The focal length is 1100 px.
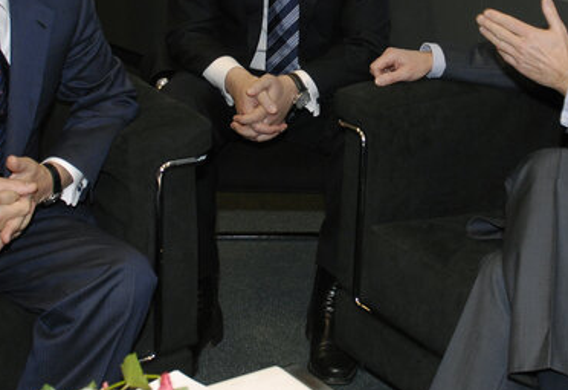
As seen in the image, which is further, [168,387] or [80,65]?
[80,65]

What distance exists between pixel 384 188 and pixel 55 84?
2.59 ft

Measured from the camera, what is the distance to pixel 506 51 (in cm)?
227

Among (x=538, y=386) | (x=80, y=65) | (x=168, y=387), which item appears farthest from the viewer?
(x=80, y=65)

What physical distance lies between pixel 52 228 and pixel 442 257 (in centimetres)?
83

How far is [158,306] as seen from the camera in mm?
2387

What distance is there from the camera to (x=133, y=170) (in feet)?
7.57

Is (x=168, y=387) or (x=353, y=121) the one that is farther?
(x=353, y=121)

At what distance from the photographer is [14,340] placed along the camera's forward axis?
2.19 metres

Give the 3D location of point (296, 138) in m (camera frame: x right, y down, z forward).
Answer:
(0.04, -0.16, 3.05)

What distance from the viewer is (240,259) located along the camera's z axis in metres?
3.57

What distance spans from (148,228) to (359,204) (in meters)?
0.53

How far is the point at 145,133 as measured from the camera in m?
2.32

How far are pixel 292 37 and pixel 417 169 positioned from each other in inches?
26.2

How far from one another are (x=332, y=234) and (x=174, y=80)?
652 millimetres

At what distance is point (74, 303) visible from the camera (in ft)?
7.02

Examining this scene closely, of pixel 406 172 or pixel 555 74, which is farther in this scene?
pixel 406 172

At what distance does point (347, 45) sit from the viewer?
303cm

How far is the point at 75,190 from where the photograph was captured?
2.33 metres

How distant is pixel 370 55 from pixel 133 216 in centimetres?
100

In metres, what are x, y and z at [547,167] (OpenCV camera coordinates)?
(0.50, -0.05, 2.07)

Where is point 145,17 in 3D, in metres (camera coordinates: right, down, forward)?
(-0.72, -0.92, 5.69)

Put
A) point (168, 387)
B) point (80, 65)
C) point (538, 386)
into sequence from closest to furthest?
point (168, 387)
point (538, 386)
point (80, 65)
